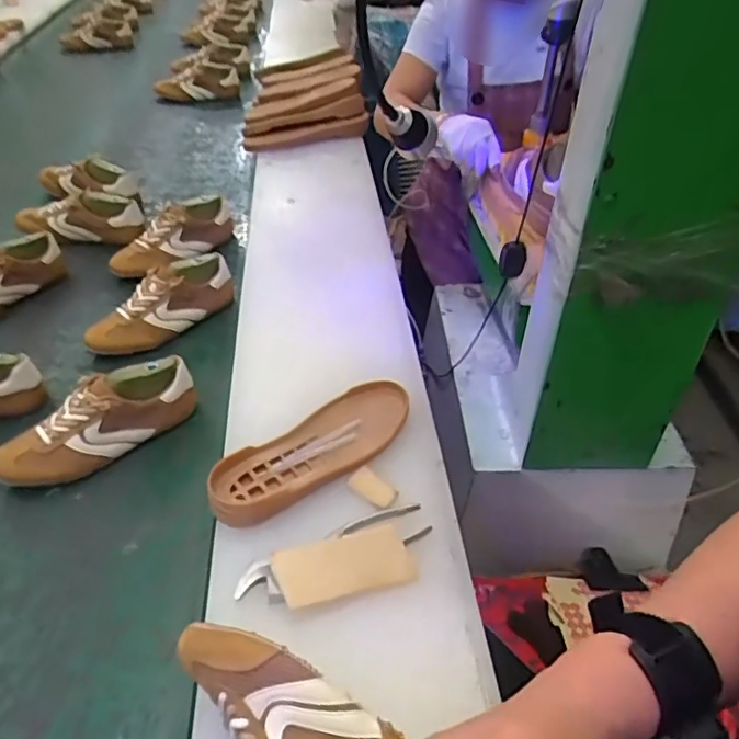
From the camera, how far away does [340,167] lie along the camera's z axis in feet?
4.356

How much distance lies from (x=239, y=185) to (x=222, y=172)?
0.065 metres

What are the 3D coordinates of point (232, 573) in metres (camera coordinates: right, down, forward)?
(-0.131, 0.196, 0.592)

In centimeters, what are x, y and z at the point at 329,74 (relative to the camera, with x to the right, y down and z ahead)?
(-10.1, -74.2, 155.3)

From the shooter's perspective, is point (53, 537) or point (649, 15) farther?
point (53, 537)

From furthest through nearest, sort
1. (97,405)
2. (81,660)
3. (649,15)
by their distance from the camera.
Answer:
(97,405)
(81,660)
(649,15)

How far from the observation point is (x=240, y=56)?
6.684ft

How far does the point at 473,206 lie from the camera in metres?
1.079

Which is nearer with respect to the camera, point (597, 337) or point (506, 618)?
point (597, 337)

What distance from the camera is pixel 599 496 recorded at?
0.861 metres

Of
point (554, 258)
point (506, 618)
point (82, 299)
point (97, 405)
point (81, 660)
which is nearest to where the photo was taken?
point (81, 660)

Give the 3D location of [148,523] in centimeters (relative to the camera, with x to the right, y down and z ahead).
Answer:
(-24.7, 17.2, 69.0)

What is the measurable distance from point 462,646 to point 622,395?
0.362m

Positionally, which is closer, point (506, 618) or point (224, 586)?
point (224, 586)

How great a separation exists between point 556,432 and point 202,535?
440mm

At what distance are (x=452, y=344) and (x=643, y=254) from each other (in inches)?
18.43

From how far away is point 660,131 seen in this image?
52.9cm

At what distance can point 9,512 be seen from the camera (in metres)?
0.699

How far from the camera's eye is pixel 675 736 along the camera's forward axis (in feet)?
0.929

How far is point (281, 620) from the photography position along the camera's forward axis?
0.557 metres

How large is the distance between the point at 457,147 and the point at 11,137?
135.2 cm

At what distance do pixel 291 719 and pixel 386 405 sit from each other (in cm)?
39.0

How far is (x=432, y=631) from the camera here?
0.554m
